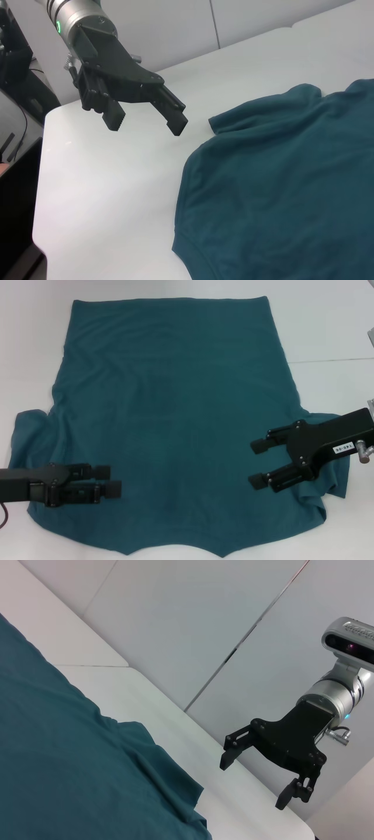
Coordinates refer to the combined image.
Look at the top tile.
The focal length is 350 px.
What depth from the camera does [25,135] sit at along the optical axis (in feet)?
5.90

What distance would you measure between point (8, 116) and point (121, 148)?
4.433ft

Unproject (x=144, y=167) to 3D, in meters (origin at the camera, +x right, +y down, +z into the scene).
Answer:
(-0.072, 0.042, 0.548)

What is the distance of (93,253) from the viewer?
43.6cm

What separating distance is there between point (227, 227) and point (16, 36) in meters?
1.29

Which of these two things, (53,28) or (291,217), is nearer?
(291,217)

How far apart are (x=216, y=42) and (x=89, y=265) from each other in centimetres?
57.6

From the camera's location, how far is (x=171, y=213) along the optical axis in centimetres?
45.7

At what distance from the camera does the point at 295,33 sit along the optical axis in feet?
2.59

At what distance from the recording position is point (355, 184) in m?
0.42

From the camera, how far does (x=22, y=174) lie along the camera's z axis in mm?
693

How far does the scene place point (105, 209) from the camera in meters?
0.49

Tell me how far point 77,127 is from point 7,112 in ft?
3.93

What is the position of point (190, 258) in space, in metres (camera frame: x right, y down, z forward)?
(-0.001, 0.131, 0.393)

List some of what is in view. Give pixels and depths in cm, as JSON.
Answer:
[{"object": "shirt", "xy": [280, 193], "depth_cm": 43.4}]

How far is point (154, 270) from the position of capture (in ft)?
1.29

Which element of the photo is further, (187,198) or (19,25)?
(19,25)

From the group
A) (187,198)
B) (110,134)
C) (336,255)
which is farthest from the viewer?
(110,134)
